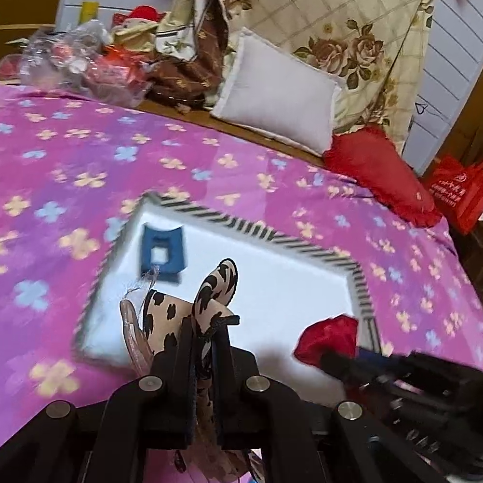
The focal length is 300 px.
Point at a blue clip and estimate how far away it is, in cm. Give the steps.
Location: (171, 239)
Opposite edges: (141, 252), (183, 255)
Size in pixels = √((183 - 141)² + (255 - 252)²) = 42 px
Physical size ≈ 4.5 cm
Distance from the camera = focal length × physical size / size in pixels = 300 × 4.5 / 42 = 32.1 cm
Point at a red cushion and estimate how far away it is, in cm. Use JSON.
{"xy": [364, 154], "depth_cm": 77.0}
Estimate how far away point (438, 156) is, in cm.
105.7
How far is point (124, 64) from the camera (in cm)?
69.9
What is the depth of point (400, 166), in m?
0.752
